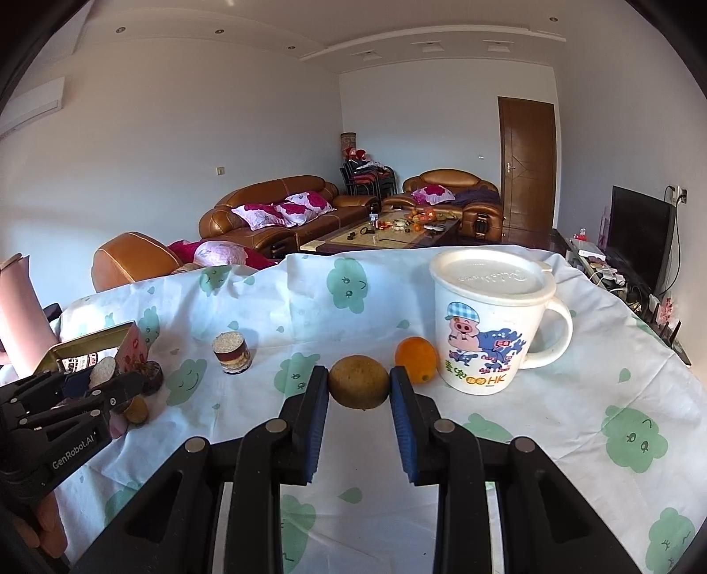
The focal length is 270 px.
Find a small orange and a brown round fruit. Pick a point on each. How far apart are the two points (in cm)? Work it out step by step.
Small orange: at (416, 353), depth ≈ 21.3 cm
Brown round fruit: at (359, 383), depth ≈ 11.0 cm
Offset across the image ≈ 4.7 cm
Depth offset = 21.3 - 11.0 = 10.3 cm
Distance = √(offset across the image² + depth offset²) = √(4.7² + 10.3²) = 11.3 cm
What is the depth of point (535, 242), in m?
3.085
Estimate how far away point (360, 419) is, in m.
0.191
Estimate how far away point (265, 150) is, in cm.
284.2
